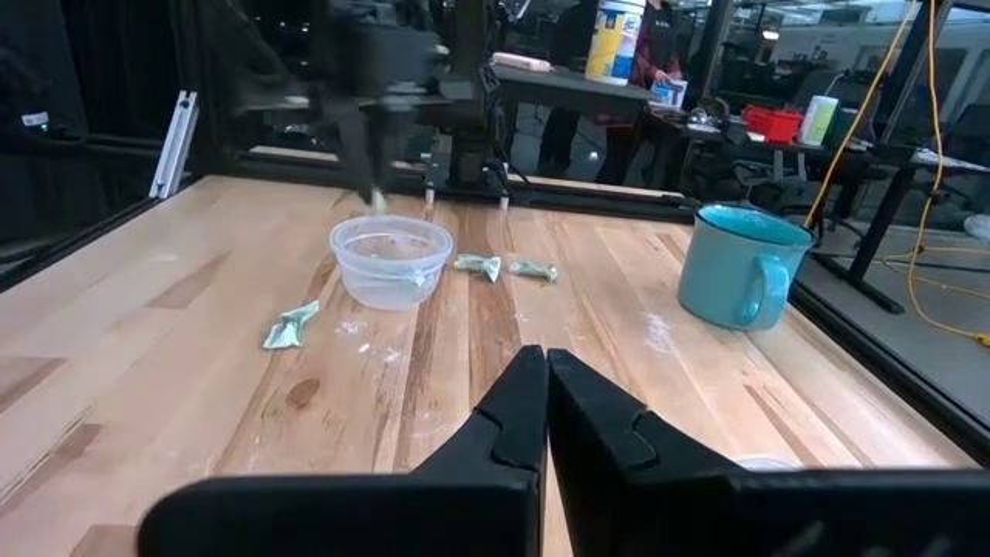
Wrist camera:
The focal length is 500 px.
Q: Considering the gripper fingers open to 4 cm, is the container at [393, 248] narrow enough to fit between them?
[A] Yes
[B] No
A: B
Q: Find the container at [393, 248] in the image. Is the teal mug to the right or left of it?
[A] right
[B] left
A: A
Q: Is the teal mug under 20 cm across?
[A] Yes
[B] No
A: A
